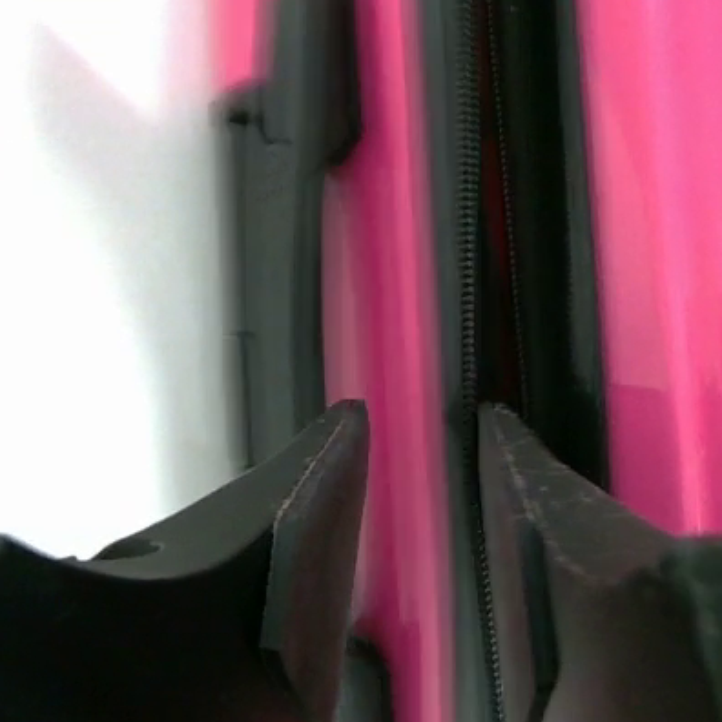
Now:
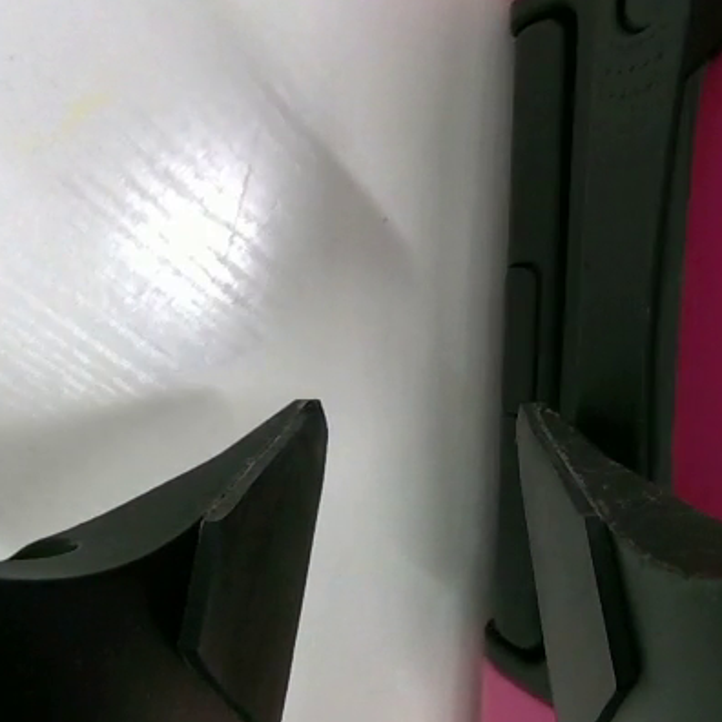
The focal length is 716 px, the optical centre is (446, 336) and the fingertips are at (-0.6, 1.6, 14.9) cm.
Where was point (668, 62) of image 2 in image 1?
[290, 171]
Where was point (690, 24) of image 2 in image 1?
[303, 142]
